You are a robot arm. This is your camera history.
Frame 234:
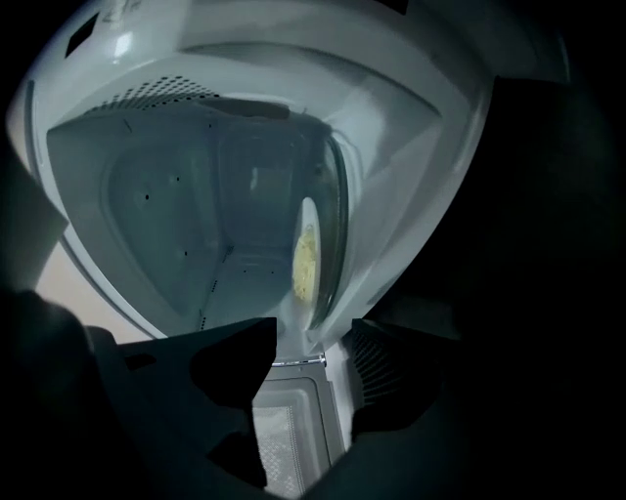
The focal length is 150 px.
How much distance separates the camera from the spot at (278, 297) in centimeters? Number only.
31.3
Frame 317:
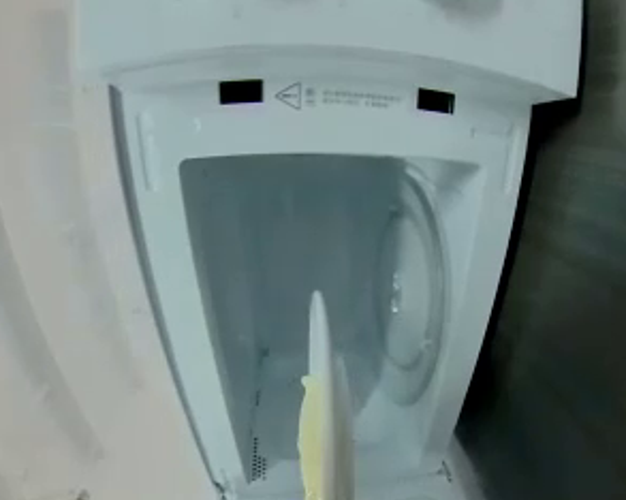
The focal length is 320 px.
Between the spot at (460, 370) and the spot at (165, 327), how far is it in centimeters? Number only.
23.6
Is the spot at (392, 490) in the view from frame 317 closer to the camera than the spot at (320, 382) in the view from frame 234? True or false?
false
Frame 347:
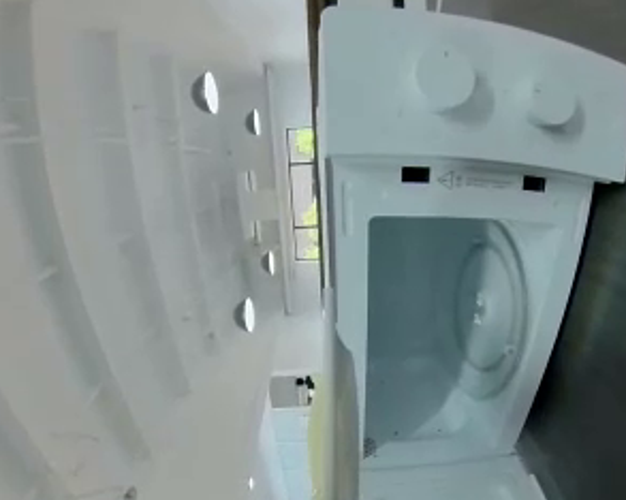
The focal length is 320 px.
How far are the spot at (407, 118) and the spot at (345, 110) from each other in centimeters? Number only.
4.1
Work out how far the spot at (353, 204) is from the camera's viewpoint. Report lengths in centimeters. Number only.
26.0
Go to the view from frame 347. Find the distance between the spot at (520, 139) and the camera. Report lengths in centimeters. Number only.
22.1
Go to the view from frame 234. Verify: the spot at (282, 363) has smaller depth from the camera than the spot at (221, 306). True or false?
true
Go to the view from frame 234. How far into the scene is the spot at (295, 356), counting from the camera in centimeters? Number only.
22.0
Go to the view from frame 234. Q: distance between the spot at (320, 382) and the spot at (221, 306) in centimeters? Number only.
22.0
